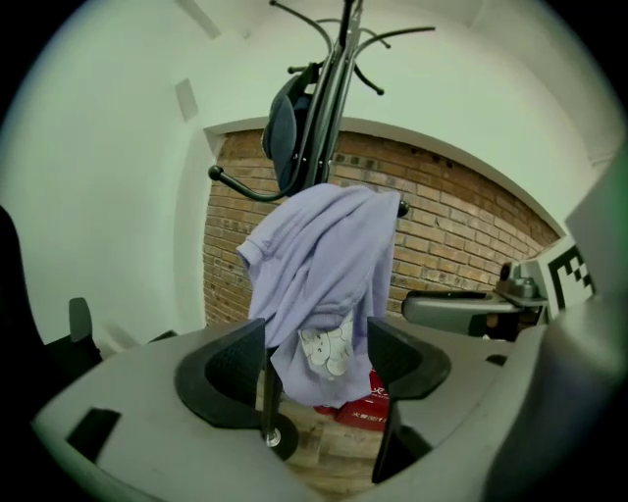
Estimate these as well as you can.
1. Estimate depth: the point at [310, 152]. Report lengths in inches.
7.7 in
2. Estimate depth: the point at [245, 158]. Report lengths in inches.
26.5 in
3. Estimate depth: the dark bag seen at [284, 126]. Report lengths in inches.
6.8 in
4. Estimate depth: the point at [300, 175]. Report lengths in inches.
8.0 in
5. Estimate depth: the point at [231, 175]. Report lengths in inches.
27.7 in
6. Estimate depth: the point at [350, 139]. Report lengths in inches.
22.0 in
